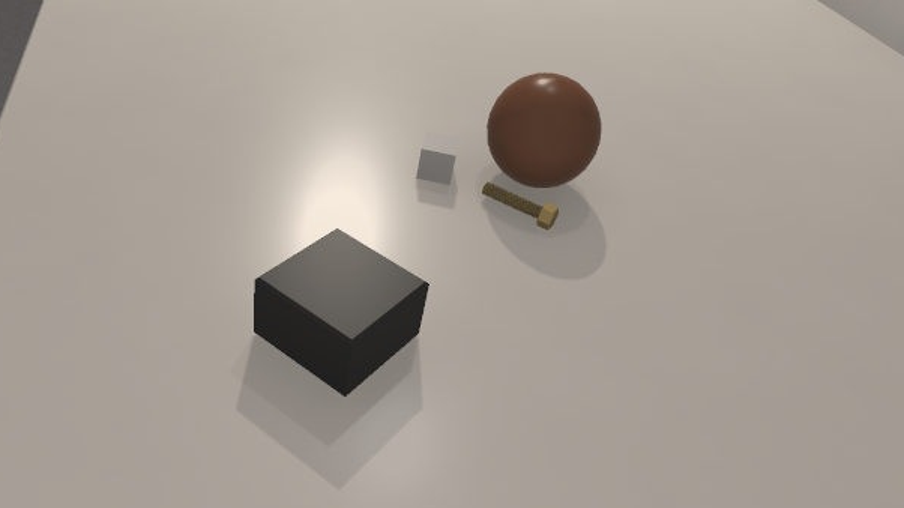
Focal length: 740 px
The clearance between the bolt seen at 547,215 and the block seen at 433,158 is 2.0 cm.
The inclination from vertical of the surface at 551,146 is 15°.
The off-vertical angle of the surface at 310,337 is 0°.
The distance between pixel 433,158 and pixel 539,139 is 6.3 cm.
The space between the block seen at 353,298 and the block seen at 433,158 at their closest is 10.7 cm.
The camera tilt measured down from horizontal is 38°.
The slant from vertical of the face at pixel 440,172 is 0°.
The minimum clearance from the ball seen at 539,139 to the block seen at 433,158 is 1.7 cm.
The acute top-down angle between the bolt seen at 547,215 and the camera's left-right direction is 29°.
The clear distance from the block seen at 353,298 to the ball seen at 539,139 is 12.6 cm.
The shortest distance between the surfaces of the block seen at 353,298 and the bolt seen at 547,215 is 11.6 cm.
